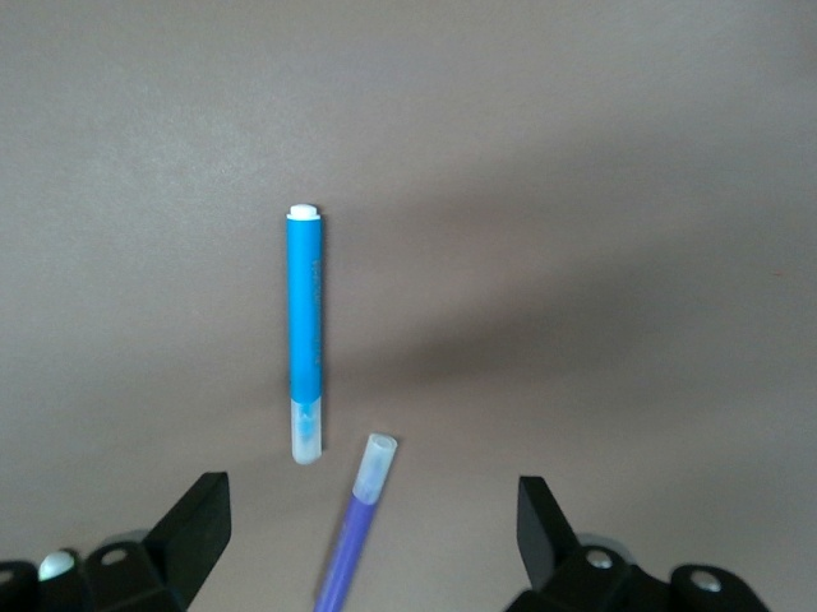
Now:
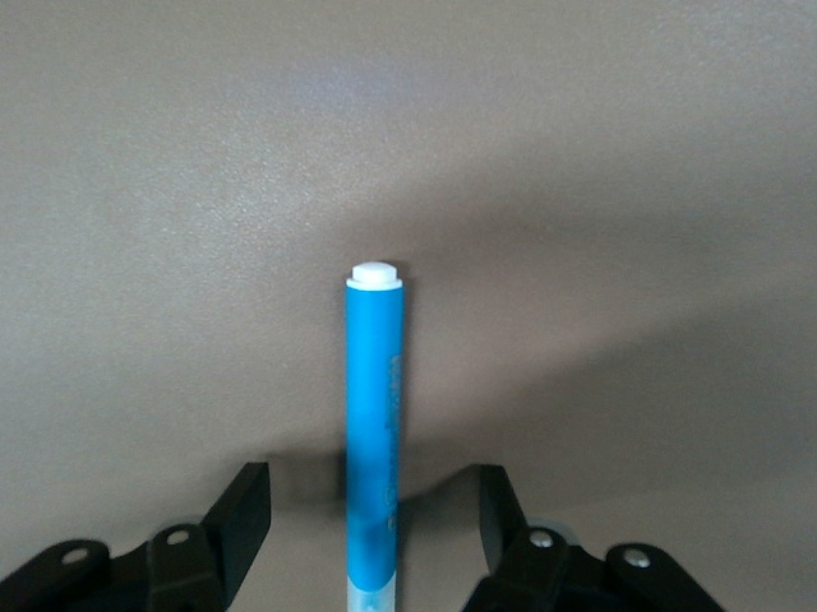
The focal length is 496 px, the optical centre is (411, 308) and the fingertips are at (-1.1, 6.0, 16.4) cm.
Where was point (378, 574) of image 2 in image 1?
[309, 392]
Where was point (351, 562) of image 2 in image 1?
[293, 386]
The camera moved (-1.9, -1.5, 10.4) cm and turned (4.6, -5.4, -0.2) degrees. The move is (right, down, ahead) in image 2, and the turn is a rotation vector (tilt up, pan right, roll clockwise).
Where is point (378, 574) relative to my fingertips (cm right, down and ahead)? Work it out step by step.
Same point in image 1: (309, 392)
Lens distortion: small
Corrected for the turn = (309, 392) rotated by (-4.6, 5.4, 0.2) degrees = (355, 432)
Parallax in y = 432 - 574 = -142 px
Pixels from centre = 432 - 308 = 124 px
Depth = (focal length * move down - pixels from centre * move ahead) / parallax = (496 * (-1.5) - 124 * 10.4) / (-142) = (-744 - 1289.6) / (-142) = -2033.6 / (-142) = 14.3 cm
Right of the camera = (x - centre x) * depth / focal length = (378 - 411) * 14.3 / 496 = -1.0 cm
Down from the camera = (y - centre y) * depth / focal length = (574 - 308) * 14.3 / 496 = 7.7 cm
From the fingertips = (right, down, depth) - fingertips = (-1.0, 7.7, 14.3) - (-1.1, 6.0, 16.4) = (0.1, 1.7, -2.1) cm
If I closed now, would that point be between the fingertips? maybe
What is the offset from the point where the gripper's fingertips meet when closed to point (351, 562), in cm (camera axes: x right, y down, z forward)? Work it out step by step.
Same point in image 1: (293, 386)
Lens distortion: small
Corrected for the turn = (293, 386) rotated by (-4.6, 5.4, 0.2) degrees = (340, 425)
Parallax in y = 425 - 562 = -137 px
Pixels from centre = 425 - 308 = 117 px
Depth = (focal length * move down - pixels from centre * move ahead) / parallax = (496 * (-1.5) - 117 * 10.4) / (-137) = (-744 - 1216.8) / (-137) = -1960.8 / (-137) = 14.3 cm
Right of the camera = (x - centre x) * depth / focal length = (351 - 411) * 14.3 / 496 = -1.7 cm
Down from the camera = (y - centre y) * depth / focal length = (562 - 308) * 14.3 / 496 = 7.3 cm
From the fingertips = (right, down, depth) - fingertips = (-1.7, 7.3, 14.3) - (-1.1, 6.0, 16.4) = (-0.6, 1.3, -2.1) cm
If I closed now, would that point be between the fingertips? maybe
